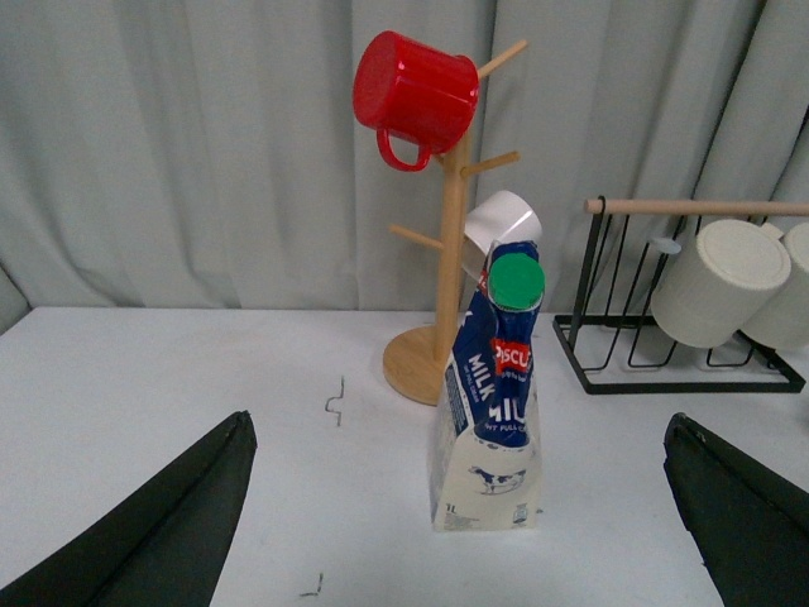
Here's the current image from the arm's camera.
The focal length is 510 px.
> If the gripper moves 430 millimetres straight forward, do its fingertips overshoot the position level with the small white mug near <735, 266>?
Yes
> The small white mug doesn't move. Which way, right or left, does the green cap near <515, 275> need to travel in the image to reach it?
Right
> Compared to the cup, which way vertically is the small white mug in the image, down or up?
Down
> Toward the green cap near <515, 275> in the image: is the cup moved up or down?
Down
